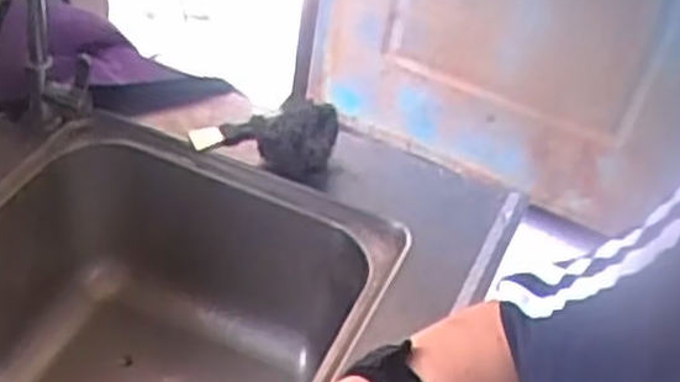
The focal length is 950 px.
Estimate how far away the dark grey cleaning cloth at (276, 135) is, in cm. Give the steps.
Edge pixels: (189, 131), (327, 168)
Actual size ≈ 13.8 cm
Size in the image = √((327 - 189)² + (168 - 131)²) = 143 px
Distance from the camera = focal length × actual size / size in the image = 950 × 13.8 / 143 = 91.7 cm
